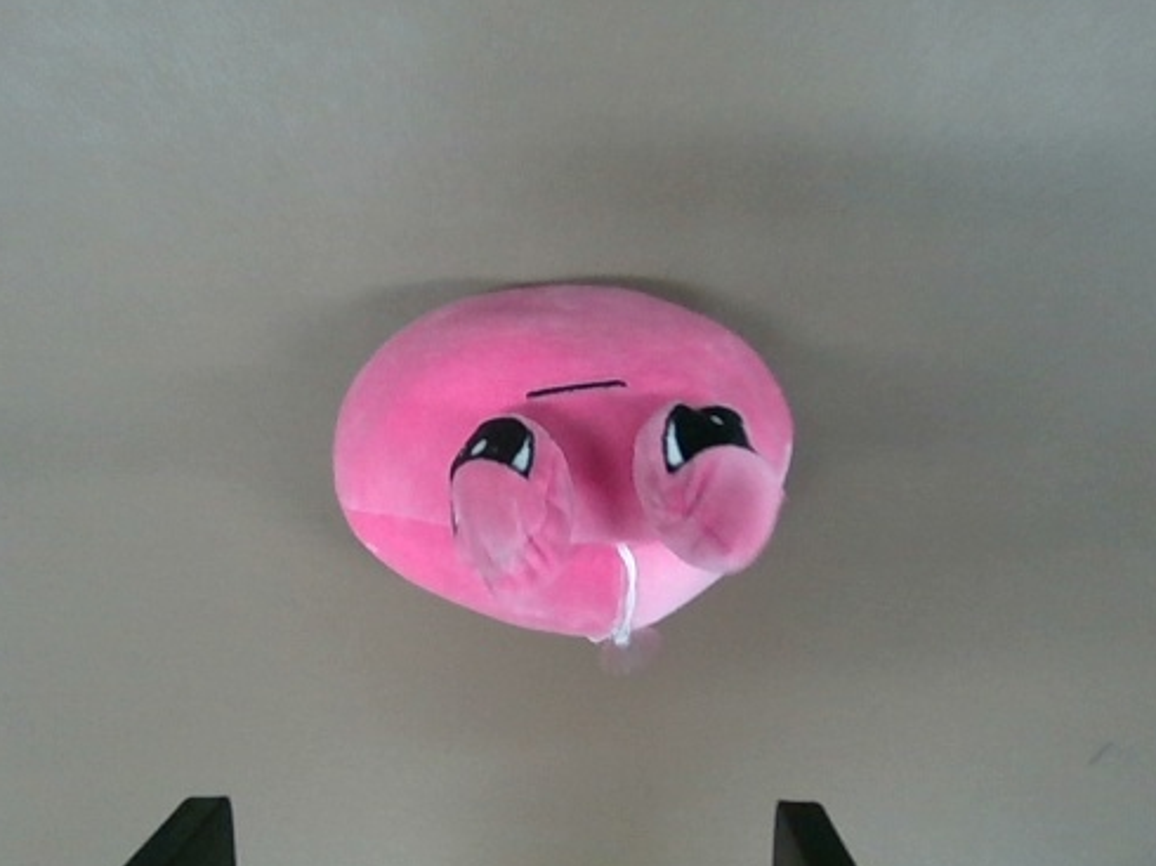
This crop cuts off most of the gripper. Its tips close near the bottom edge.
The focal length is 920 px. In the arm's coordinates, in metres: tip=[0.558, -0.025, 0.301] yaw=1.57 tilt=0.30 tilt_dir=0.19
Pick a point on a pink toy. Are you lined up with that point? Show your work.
Pink toy: pixel (614, 451)
Spot straight below the gripper: (503, 579)
Error right in the image ~ 0.039 m
Error up in the image ~ 0.021 m
Image right, in the arm's axes = (cos(yaw), sin(yaw)) = (cos(1.57), sin(1.57)) = (0.001, 1.000)
Image up, in the arm's axes = (-sin(yaw), cos(yaw)) = (-1.000, 0.001)
Move = error right * image right + error up * image up = 0.039 * (0.001, 1.000) + 0.021 * (-1.000, 0.001) = (-0.021, 0.039) m
Goal = tip + move = (0.558, -0.025) + (-0.021, 0.039) = (0.537, 0.014) m
Length of the move = sqrt((-0.021)**2 + 0.039**2) = 0.044 m
Lined up (within 0.02 m)? 0.044 >= 0.02, so no
